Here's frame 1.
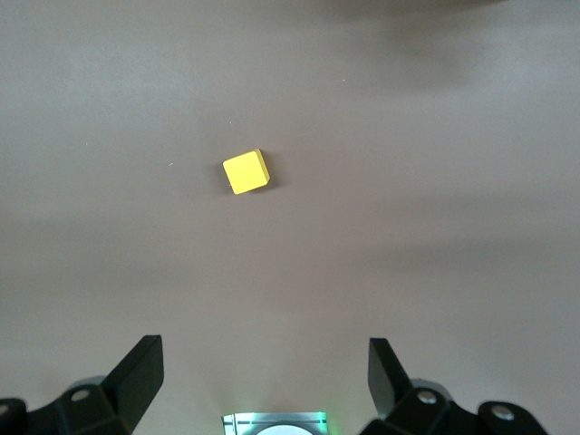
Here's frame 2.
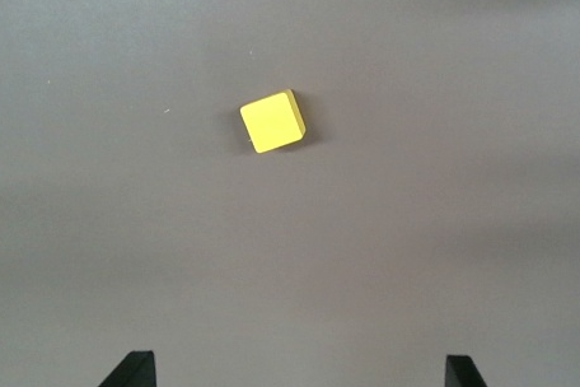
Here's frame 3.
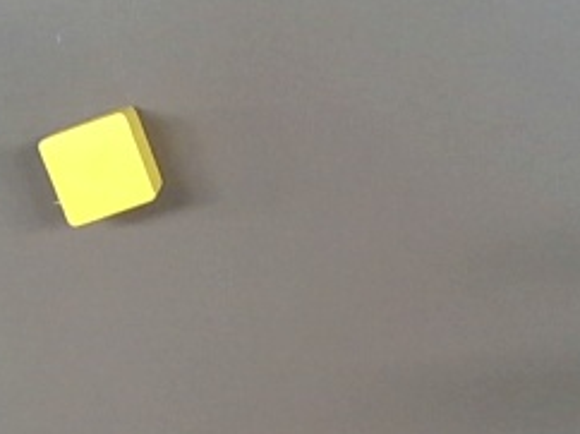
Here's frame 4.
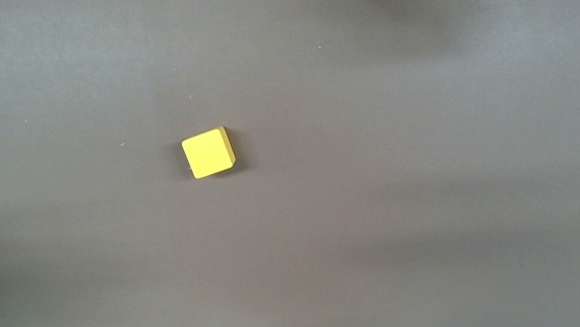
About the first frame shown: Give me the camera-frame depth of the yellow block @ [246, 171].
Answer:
about 489 millimeters
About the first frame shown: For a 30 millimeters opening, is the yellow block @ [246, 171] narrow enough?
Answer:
nope
